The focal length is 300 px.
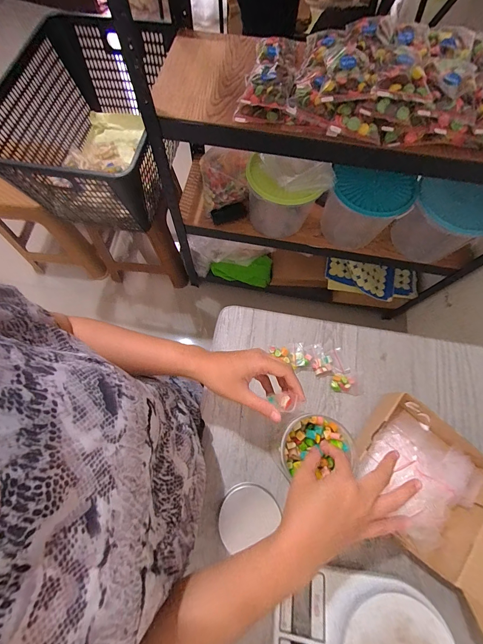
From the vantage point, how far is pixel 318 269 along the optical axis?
3.970ft

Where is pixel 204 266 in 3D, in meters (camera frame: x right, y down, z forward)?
(-0.162, -0.244, 1.227)

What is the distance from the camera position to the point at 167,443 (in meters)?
0.353

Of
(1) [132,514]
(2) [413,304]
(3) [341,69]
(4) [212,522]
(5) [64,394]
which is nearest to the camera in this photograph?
(5) [64,394]

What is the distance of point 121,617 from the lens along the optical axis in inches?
8.79

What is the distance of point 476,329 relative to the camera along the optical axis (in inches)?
35.80

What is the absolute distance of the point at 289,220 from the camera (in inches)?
37.18

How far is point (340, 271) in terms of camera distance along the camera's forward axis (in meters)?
1.203

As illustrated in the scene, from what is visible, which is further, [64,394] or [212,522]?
[212,522]

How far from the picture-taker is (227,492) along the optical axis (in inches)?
18.67

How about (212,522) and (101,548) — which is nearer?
(101,548)

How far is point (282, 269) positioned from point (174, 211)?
591 millimetres

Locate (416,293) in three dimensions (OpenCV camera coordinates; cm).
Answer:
(66.5, -11.9, 116.7)

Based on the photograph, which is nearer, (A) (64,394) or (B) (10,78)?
(A) (64,394)

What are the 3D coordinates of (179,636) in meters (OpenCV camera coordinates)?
(-0.056, 0.275, 0.286)

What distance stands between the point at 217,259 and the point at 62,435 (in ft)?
3.410

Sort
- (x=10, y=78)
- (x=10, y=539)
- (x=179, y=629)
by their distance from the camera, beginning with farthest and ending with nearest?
(x=10, y=78) → (x=179, y=629) → (x=10, y=539)

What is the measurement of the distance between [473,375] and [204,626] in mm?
527

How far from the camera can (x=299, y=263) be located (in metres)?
1.218

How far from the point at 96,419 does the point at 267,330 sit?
14.20 inches

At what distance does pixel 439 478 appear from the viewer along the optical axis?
469mm

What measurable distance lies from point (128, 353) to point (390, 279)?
111.5 cm

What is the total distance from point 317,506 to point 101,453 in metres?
0.210
